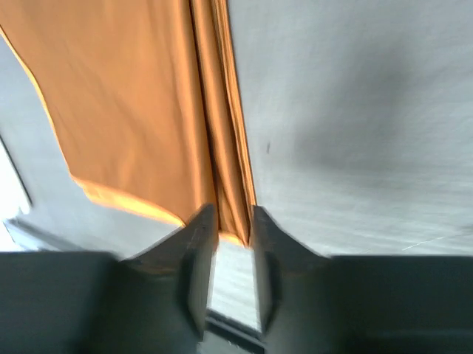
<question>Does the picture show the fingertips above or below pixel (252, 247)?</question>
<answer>above</answer>
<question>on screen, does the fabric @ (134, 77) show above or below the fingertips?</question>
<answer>above</answer>
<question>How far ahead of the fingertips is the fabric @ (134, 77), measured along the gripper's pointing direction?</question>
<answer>11.6 cm</answer>
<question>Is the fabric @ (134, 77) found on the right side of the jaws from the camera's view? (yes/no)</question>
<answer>no</answer>
